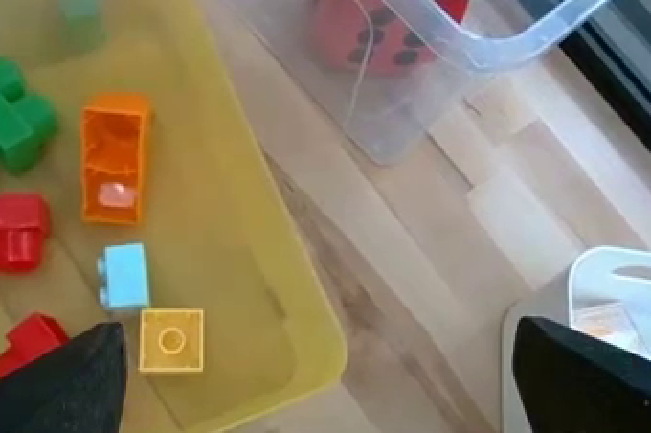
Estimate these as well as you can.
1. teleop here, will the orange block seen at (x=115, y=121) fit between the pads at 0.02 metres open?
No.
